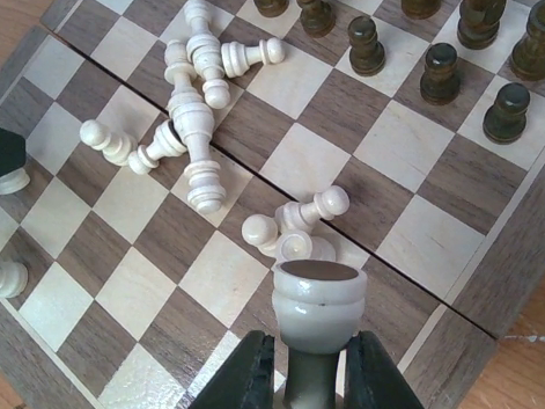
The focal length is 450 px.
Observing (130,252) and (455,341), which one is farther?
(130,252)

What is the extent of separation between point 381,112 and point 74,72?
0.545 feet

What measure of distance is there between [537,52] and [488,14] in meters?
0.023

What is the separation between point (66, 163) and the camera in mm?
235

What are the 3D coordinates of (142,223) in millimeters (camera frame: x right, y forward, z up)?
(-59, 212, -8)

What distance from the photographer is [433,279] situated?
16.5 centimetres

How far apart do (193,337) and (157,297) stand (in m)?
0.025

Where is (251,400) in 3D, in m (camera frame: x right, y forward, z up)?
(-0.003, 0.063, -0.027)

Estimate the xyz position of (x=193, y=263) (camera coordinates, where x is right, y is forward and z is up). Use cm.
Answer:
(-3.4, 19.9, -2.5)

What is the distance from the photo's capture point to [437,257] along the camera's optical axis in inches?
6.55

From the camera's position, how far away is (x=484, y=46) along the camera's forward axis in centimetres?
17.9

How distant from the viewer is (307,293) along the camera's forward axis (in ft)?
0.268

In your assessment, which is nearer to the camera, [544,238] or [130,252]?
[544,238]

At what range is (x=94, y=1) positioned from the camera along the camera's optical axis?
25.6 centimetres

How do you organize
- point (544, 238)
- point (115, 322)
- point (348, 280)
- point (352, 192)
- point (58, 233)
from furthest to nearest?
point (58, 233) → point (115, 322) → point (352, 192) → point (544, 238) → point (348, 280)

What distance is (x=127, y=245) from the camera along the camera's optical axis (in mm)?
212

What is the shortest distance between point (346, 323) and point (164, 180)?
5.86 inches

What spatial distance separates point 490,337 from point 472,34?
0.117m

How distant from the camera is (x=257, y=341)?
8.3 centimetres

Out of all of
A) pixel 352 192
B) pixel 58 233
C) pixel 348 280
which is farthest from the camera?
pixel 58 233

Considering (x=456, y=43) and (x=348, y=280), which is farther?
(x=456, y=43)

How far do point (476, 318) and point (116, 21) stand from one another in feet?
0.748

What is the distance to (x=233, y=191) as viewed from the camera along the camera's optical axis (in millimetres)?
201
